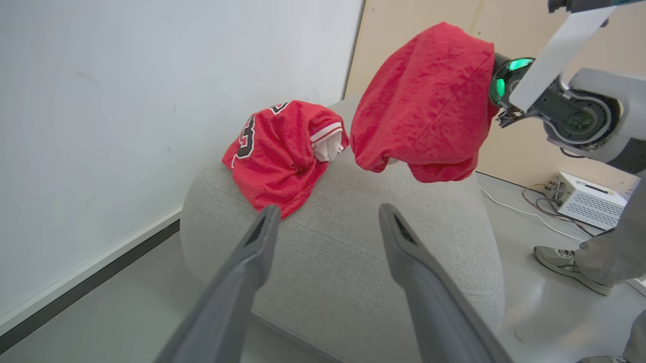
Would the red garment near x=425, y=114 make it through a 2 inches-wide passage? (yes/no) no
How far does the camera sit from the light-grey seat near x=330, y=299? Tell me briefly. Approximately 14.0 inches.
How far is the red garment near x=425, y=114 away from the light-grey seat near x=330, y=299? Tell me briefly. approx 10.8 inches
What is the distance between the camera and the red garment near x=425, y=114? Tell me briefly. About 9.2 inches from the camera.
